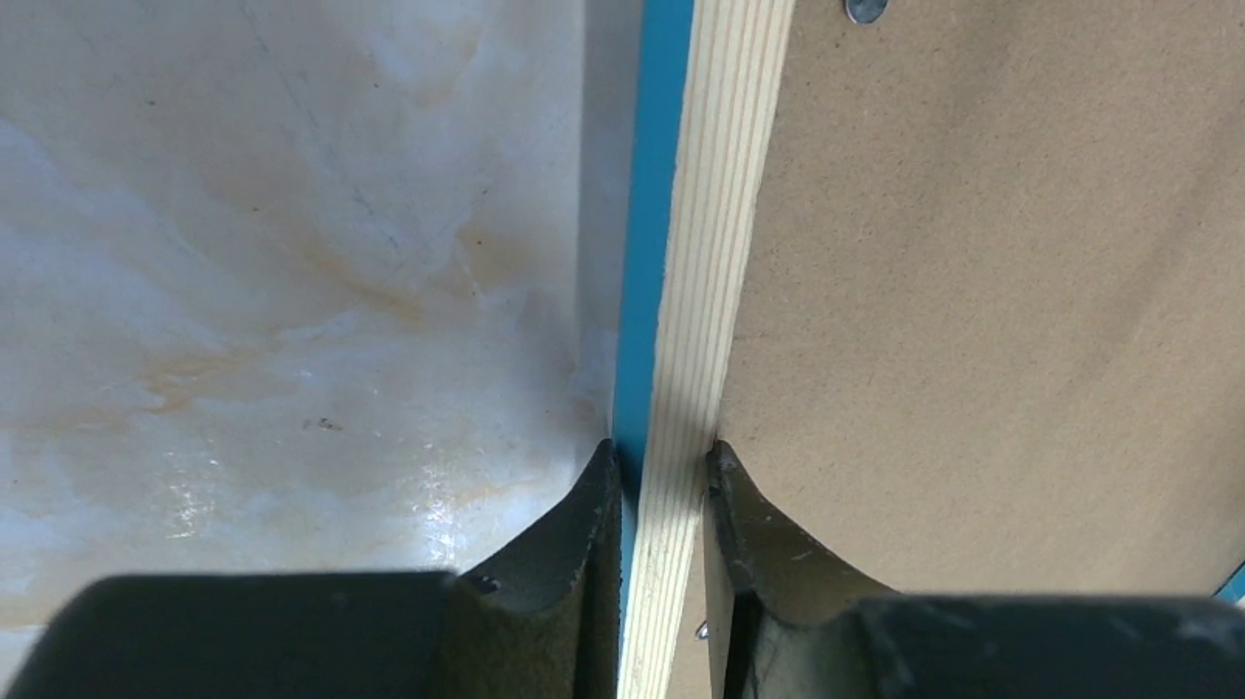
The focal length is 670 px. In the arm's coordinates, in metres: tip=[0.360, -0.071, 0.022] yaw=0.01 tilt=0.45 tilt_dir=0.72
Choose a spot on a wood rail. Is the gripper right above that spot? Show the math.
Wood rail: pixel (706, 233)
Where the gripper would land: (668, 458)
Offset right in the image ~ 0.008 m
Offset up in the image ~ 0.052 m
Image right, in the arm's axes = (cos(yaw), sin(yaw)) = (cos(0.01), sin(0.01)) = (1.000, 0.010)
Image up, in the arm's axes = (-sin(yaw), cos(yaw)) = (-0.010, 1.000)
Move = offset right * image right + offset up * image up = 0.008 * (1.000, 0.010) + 0.052 * (-0.010, 1.000) = (0.007, 0.052) m
New position = tip + move = (0.360, -0.071) + (0.007, 0.052) = (0.367, -0.019) m
Distance to move = sqrt(0.007**2 + 0.052**2) = 0.052 m
Lined up (within 0.02 m)? 0.052 >= 0.02, so no
